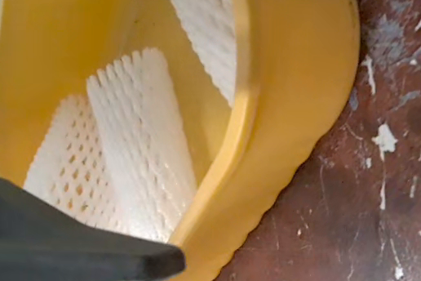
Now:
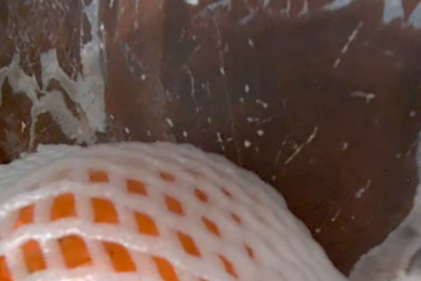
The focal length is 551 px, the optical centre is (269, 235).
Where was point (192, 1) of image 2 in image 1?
out of view
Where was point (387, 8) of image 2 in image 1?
out of view
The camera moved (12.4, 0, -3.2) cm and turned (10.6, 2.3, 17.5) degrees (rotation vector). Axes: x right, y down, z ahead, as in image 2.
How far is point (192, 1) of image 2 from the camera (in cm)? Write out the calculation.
Match in image 1: out of view, so can't triangulate
Estimated depth: about 14.4 cm
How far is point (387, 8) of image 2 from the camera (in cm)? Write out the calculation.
Match in image 1: out of view, so can't triangulate
Estimated depth: about 11.2 cm
